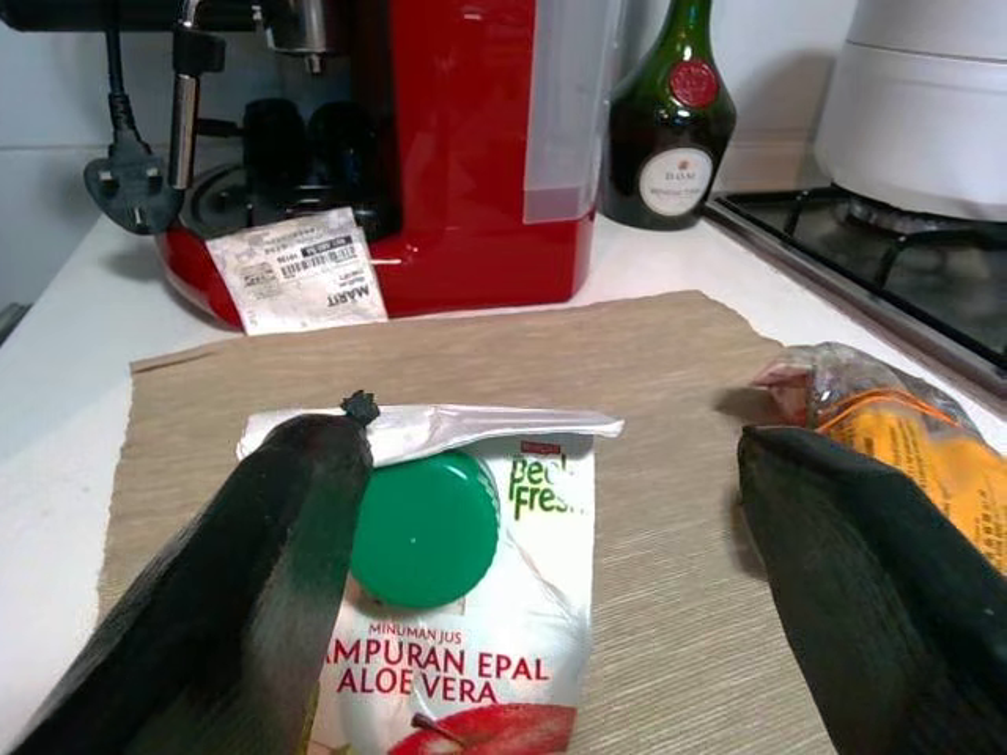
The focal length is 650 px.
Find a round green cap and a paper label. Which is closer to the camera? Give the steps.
Round green cap: at (424, 527), depth ≈ 11.4 cm
Paper label: at (301, 271), depth ≈ 33.4 cm
Comparison: 11.4 < 33.4
Closer: round green cap
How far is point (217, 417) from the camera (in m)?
0.282
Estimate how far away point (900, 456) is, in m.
0.208
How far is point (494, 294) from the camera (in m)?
0.380
